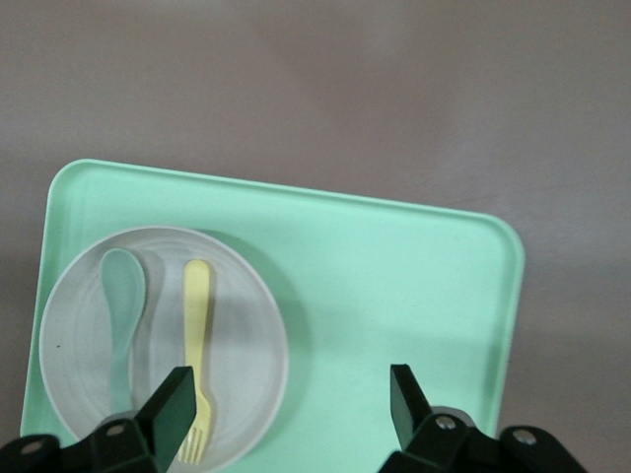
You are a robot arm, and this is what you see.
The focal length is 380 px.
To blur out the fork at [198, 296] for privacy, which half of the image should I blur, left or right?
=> left
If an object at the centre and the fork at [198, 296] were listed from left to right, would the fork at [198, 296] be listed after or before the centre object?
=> before
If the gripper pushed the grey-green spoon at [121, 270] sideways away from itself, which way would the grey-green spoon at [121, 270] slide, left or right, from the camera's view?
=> left
